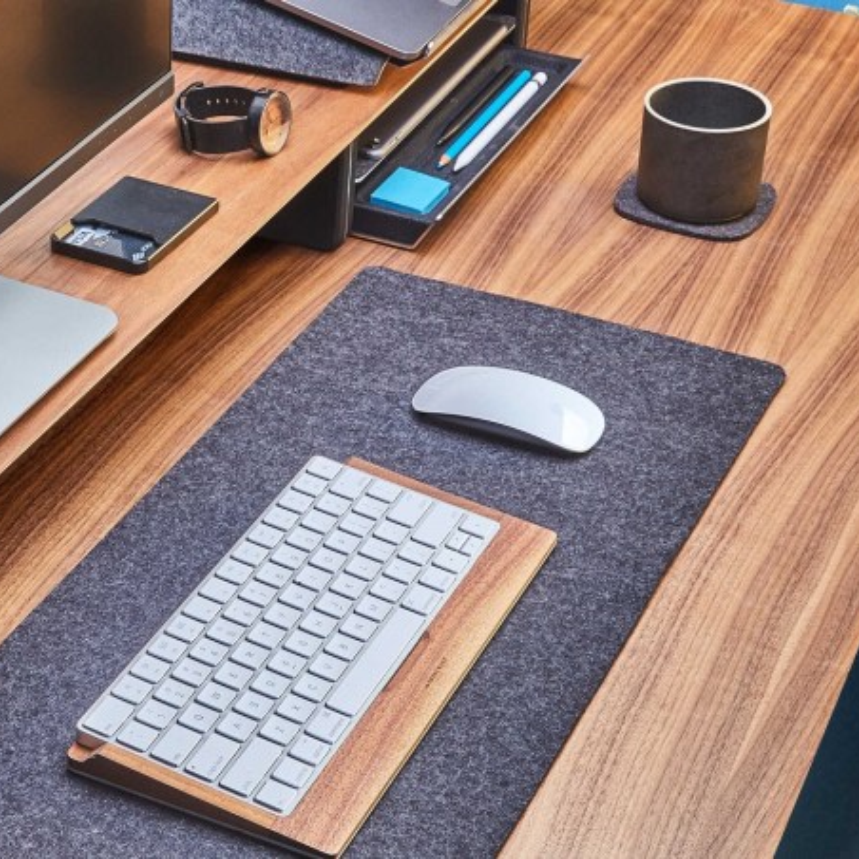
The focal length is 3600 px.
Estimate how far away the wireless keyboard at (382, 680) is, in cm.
195.2
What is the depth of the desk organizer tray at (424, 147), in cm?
241.7
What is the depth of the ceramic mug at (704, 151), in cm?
234.0
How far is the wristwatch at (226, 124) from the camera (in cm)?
227.3
